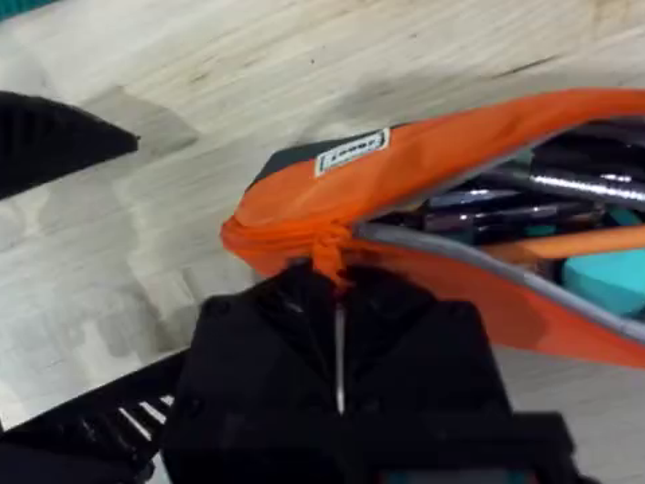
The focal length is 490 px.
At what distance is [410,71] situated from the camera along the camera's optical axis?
25.2 centimetres

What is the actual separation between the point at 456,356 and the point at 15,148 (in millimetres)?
190

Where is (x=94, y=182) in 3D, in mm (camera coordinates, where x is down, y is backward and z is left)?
(-37, -303, 138)

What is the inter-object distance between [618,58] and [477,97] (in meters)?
0.067

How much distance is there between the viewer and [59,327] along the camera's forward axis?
0.322 metres

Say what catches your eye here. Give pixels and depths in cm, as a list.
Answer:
- pouch (466, 148): 19.2 cm
- orange pen (599, 242): 20.1 cm
- silvery grey pen (632, 195): 19.2 cm

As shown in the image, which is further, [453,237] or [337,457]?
[453,237]

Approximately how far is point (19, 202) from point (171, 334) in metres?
0.129

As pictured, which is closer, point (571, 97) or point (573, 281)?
point (571, 97)

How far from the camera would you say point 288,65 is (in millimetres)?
266

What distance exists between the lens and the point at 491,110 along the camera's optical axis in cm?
20.1

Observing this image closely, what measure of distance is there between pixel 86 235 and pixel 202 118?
10.6 cm

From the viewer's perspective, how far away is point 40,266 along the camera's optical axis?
1.047 feet

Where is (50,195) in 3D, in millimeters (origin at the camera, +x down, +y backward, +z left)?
(-29, -311, 169)

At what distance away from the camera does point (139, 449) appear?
18.2cm

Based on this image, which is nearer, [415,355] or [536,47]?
[415,355]

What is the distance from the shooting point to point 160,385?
0.188 meters

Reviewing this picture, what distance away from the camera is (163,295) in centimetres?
30.2
